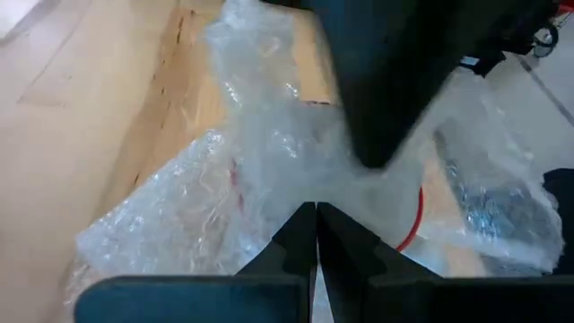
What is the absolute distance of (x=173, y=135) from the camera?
243 mm

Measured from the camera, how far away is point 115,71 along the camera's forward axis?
0.269 meters

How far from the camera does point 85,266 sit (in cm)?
17.5

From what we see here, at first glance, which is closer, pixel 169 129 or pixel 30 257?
pixel 30 257

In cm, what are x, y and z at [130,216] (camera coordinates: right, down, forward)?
(-10.9, 3.6, 19.7)

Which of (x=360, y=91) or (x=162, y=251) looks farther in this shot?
(x=162, y=251)

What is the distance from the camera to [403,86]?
0.319 ft

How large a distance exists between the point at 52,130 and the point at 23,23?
14.4cm

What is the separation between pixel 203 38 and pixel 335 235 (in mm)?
313

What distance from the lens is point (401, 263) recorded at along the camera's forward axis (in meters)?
0.062

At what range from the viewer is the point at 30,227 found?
18.1 centimetres

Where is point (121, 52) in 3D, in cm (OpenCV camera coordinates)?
(-16.6, -11.1, 28.5)

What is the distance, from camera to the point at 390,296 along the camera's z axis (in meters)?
0.047

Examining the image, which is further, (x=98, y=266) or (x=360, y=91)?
(x=98, y=266)

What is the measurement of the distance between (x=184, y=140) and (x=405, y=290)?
228mm

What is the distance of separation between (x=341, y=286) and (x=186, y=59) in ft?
0.950

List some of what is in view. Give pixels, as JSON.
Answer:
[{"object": "bubble wrap", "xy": [268, 170]}, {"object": "mug", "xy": [408, 228]}]

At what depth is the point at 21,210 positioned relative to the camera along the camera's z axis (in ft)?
0.607
